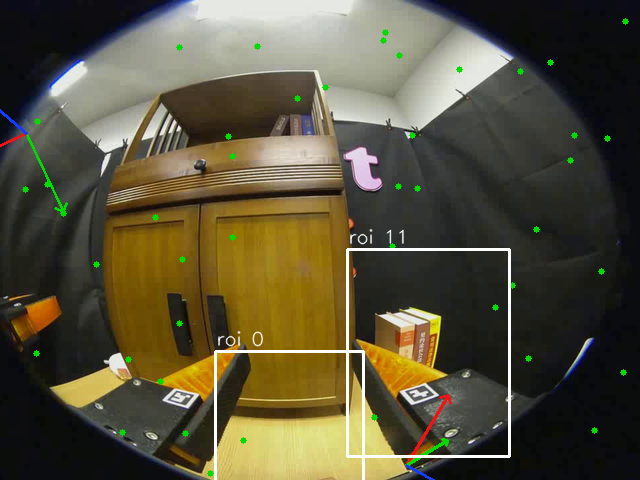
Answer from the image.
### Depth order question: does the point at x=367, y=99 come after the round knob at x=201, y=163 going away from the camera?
yep

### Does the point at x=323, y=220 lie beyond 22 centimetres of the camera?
yep

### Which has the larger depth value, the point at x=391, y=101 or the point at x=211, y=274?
Probably the point at x=391, y=101.

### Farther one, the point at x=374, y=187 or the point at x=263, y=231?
The point at x=374, y=187, it's more distant.

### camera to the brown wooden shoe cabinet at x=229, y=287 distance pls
The depth is 37 centimetres.

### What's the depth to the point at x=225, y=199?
Somewhere near 40 centimetres.

